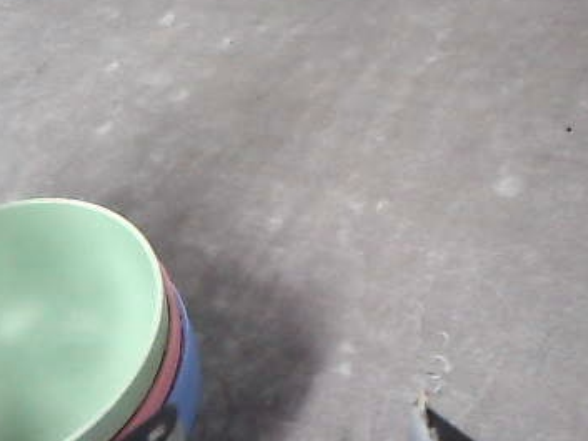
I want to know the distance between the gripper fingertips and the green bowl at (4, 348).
32.3 cm, roughly.
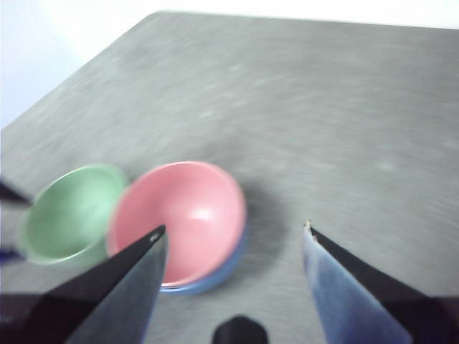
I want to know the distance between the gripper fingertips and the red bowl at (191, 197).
30.4 cm, roughly.
